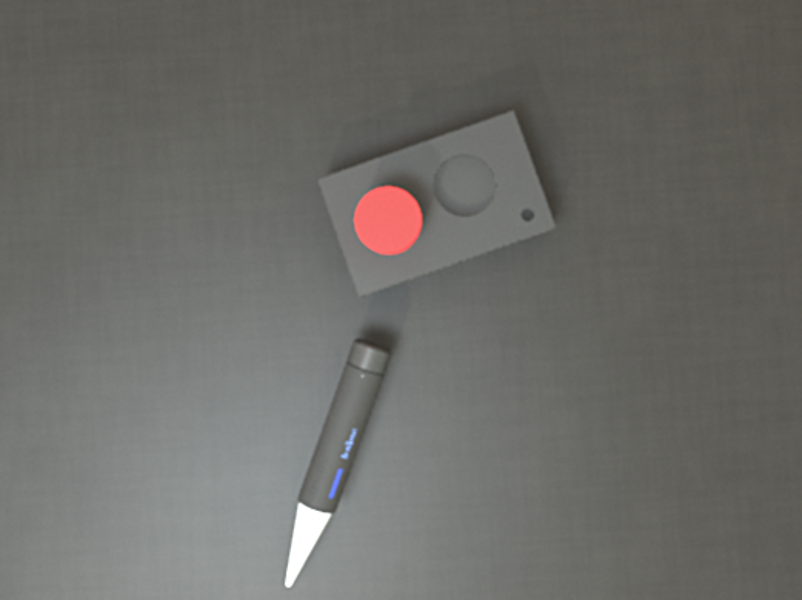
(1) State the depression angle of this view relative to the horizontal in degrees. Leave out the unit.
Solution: 87
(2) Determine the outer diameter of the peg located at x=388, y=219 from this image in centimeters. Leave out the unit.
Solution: 2.7
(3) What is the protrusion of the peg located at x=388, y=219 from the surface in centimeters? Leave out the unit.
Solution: 1.3
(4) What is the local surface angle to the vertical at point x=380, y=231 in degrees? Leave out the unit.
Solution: 90
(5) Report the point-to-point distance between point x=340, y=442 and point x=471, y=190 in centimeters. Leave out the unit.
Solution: 12.2
